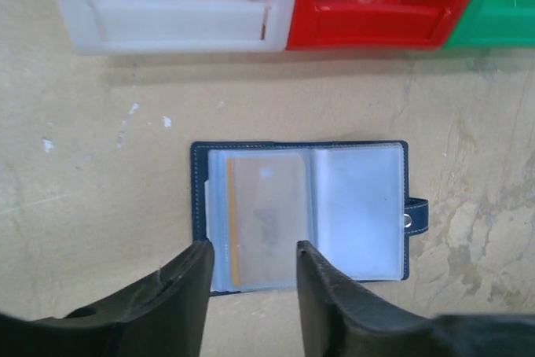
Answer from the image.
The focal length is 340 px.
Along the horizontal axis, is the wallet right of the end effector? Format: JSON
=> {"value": true}
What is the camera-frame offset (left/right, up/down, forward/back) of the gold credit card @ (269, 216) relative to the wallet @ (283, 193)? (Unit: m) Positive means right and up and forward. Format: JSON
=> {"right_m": -0.010, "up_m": -0.016, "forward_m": -0.002}
